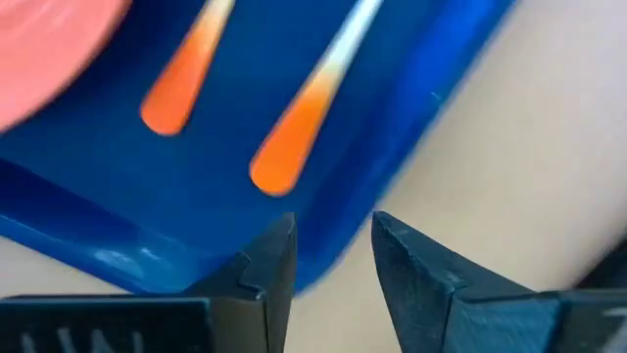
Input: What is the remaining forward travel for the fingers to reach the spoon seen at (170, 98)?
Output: approx. 6.0 cm
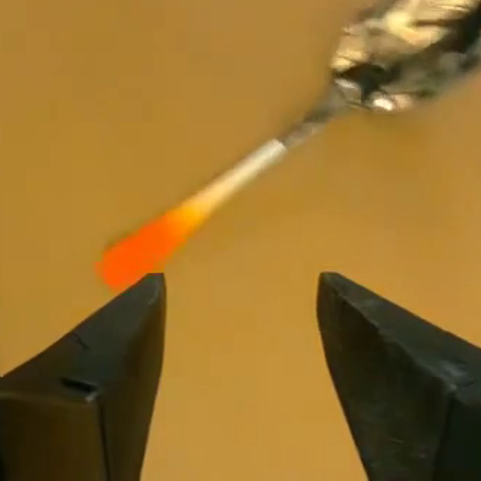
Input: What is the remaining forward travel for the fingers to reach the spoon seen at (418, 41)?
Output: approx. 5.8 cm
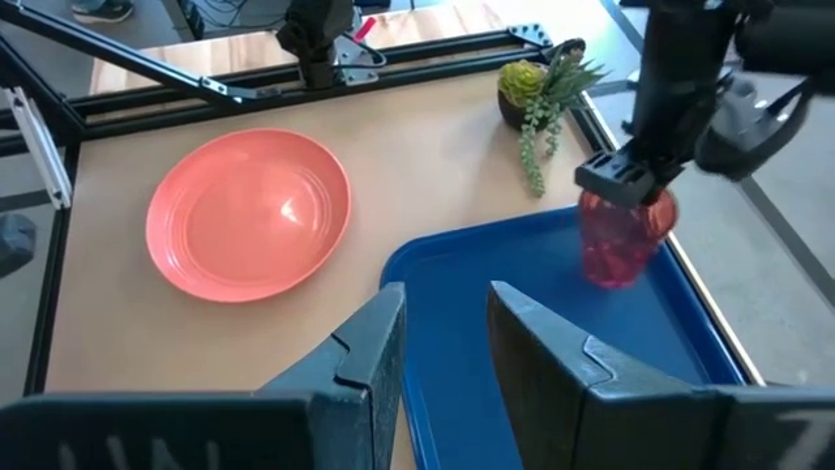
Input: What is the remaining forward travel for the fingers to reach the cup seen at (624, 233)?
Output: approx. 31.5 cm
